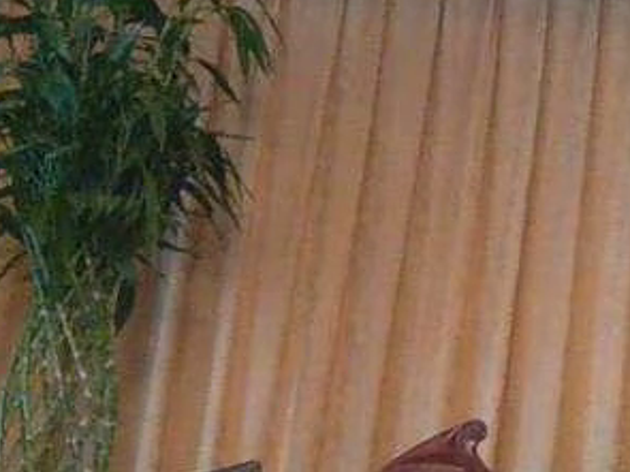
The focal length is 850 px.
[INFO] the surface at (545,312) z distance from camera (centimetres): 252
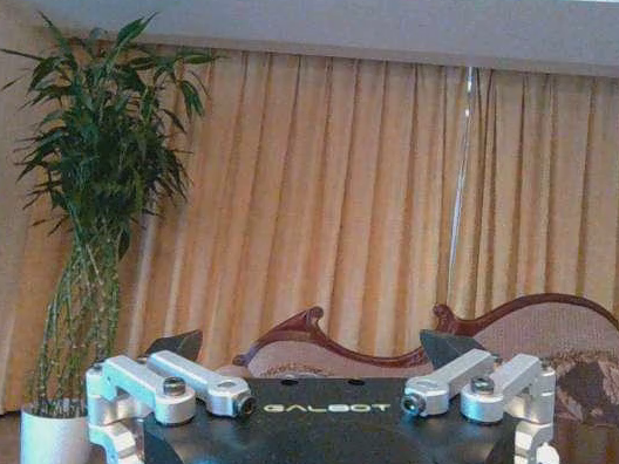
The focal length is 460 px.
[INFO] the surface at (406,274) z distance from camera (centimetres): 260
